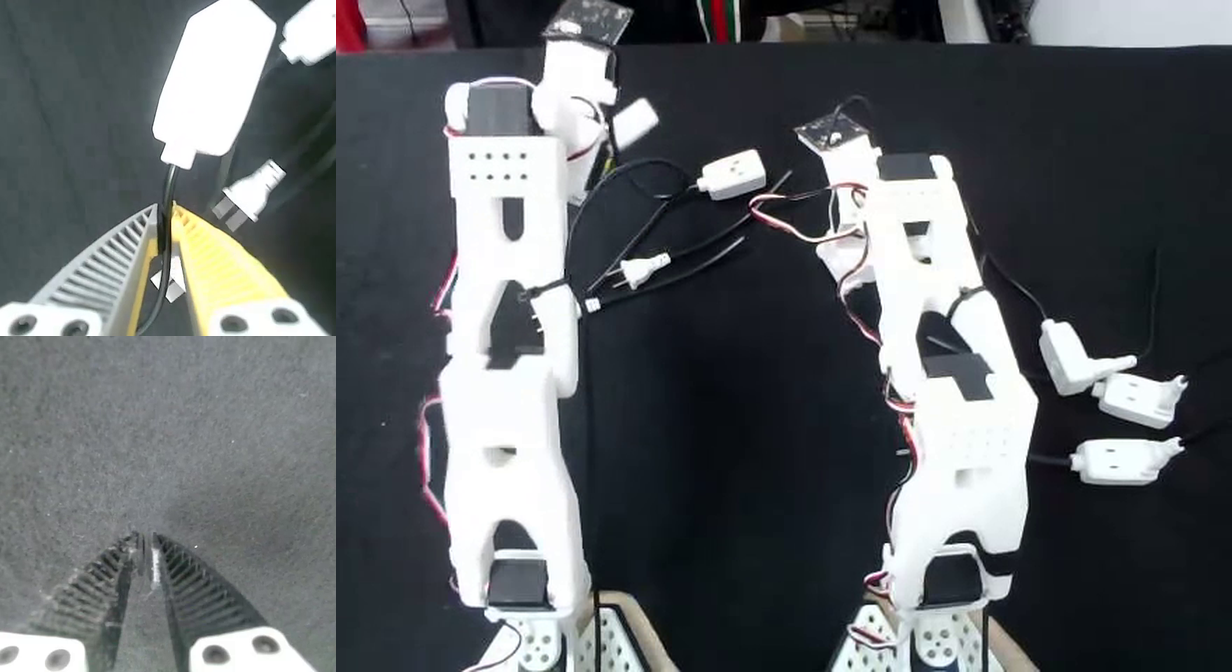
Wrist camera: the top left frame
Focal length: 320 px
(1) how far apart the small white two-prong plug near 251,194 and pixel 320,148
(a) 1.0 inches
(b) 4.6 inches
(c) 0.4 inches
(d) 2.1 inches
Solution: (d)
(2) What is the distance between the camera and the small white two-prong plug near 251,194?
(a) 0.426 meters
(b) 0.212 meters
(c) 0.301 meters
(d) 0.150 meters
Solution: (b)
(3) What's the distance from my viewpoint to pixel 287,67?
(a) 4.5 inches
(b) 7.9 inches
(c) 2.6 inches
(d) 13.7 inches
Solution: (b)
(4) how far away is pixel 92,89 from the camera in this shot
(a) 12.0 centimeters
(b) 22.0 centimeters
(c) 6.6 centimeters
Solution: (b)
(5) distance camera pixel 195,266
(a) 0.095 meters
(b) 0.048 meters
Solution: (a)
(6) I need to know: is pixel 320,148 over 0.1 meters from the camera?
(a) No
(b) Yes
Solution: (b)
